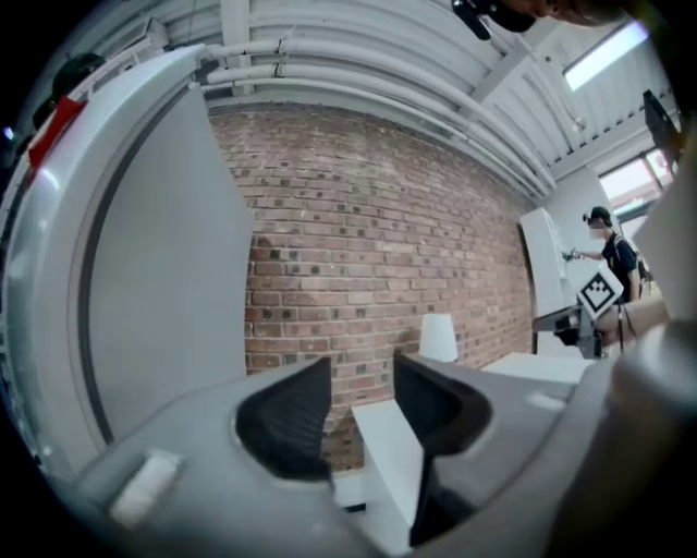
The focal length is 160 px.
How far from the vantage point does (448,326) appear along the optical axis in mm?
560

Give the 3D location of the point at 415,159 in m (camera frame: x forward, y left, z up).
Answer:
(0.916, -0.388, 0.761)

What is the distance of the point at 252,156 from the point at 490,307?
5.298 ft

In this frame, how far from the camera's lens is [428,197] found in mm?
871

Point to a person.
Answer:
(610, 255)

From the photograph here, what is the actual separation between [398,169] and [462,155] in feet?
2.949

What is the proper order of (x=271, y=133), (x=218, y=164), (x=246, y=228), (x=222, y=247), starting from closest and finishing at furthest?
(x=218, y=164), (x=222, y=247), (x=246, y=228), (x=271, y=133)

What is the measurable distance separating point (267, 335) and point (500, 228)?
5.626 feet

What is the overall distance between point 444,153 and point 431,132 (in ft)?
0.849

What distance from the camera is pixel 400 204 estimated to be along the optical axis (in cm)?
80.0

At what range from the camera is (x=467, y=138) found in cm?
98.2

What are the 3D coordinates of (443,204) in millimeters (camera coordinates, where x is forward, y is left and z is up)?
(899, -539, 438)

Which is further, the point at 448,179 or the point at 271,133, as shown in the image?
the point at 448,179

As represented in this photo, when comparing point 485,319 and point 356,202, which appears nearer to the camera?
point 356,202

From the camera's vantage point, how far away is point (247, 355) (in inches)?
19.81

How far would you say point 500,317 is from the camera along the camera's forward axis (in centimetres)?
89.2

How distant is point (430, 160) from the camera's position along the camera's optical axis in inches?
37.87

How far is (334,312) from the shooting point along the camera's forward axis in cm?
62.1
